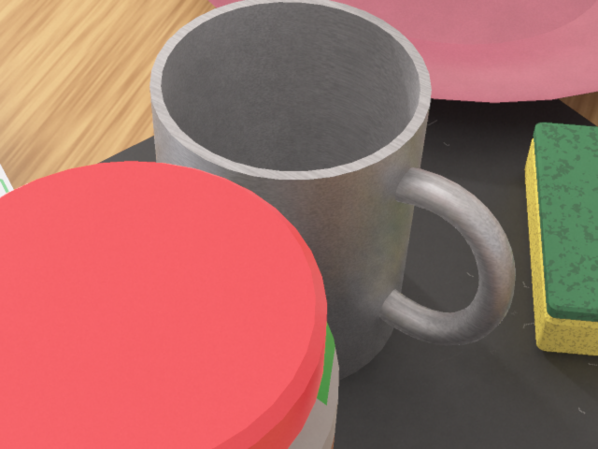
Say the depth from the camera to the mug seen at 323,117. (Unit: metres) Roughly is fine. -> 0.36
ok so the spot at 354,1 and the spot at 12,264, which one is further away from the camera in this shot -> spot at 354,1
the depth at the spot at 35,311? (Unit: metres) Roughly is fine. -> 0.18
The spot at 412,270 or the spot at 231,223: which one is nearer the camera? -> spot at 231,223
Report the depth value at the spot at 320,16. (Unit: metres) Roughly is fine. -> 0.33
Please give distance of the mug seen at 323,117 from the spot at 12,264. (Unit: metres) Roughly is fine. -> 0.19
